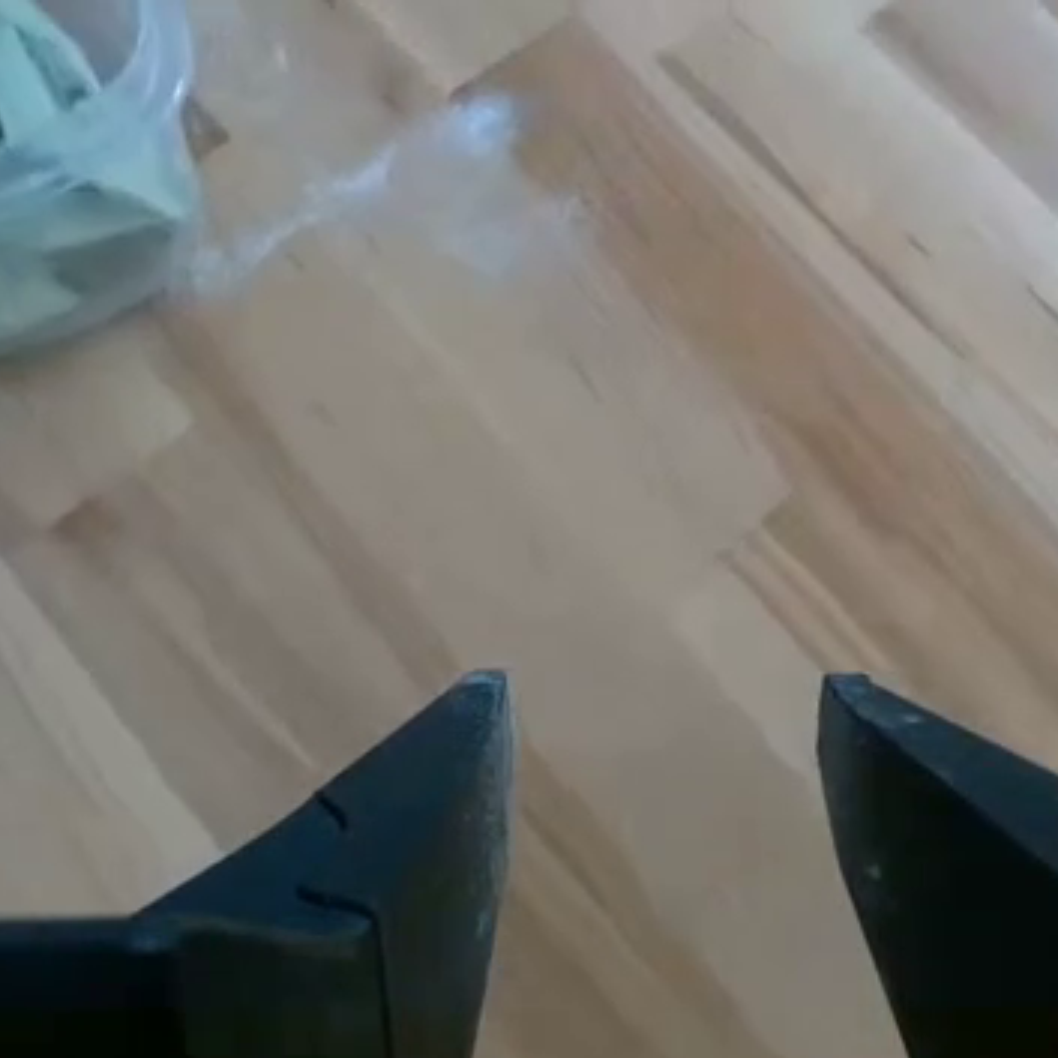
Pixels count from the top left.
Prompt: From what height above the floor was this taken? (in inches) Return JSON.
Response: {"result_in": 7.2}

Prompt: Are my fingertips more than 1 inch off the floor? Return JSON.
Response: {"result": true}

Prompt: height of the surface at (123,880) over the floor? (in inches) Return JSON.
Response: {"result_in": 0.0}

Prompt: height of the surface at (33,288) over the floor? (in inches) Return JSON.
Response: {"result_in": 0.7}

